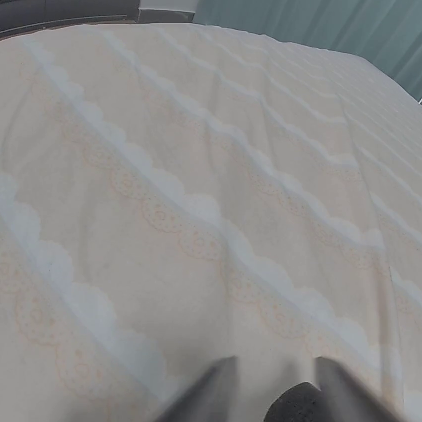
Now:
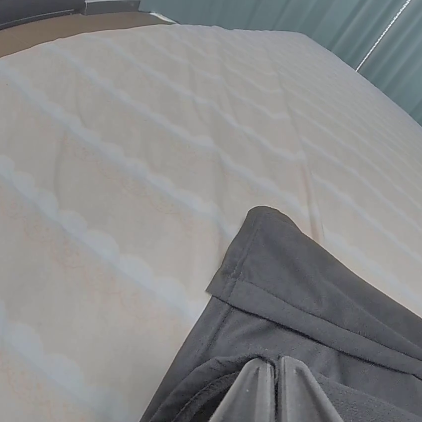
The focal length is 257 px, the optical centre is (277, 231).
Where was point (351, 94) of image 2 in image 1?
[421, 132]
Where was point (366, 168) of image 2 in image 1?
out of view
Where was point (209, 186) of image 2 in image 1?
[187, 321]
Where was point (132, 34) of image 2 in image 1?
[148, 30]
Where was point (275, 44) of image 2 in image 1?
[335, 64]
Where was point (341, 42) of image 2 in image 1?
[403, 71]
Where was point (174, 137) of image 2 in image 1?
[146, 196]
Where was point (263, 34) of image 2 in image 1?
[321, 52]
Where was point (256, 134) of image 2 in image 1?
[302, 192]
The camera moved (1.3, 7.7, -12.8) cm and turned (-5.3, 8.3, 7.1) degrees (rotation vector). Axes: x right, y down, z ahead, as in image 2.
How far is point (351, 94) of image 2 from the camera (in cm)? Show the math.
In image 1: (421, 132)
Lens distortion: too large to triangulate
Depth by eye ≈ 70.5 cm
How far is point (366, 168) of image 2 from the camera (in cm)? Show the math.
In image 1: out of view, so can't triangulate
Depth by eye ≈ 42.6 cm
